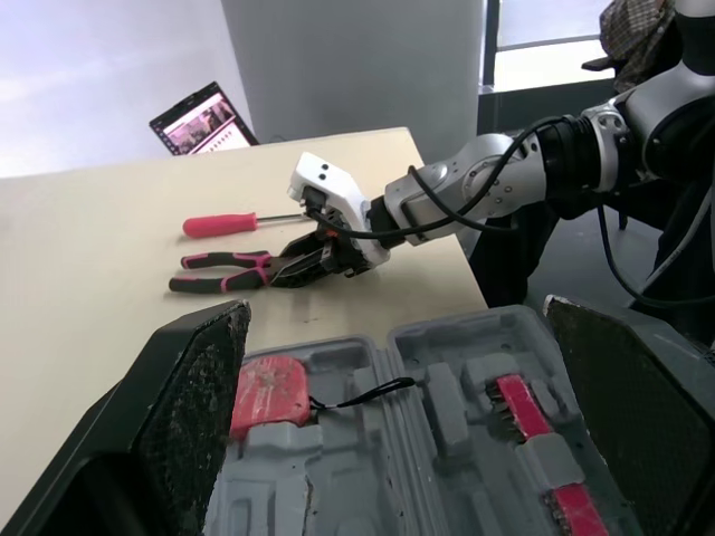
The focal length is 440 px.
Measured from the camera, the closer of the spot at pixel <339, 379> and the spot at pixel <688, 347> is the spot at pixel <688, 347>.
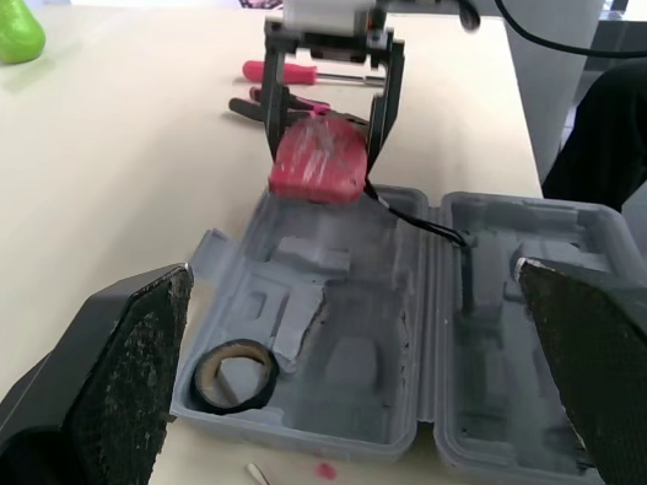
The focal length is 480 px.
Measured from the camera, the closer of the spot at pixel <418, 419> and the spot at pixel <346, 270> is the spot at pixel <418, 419>.
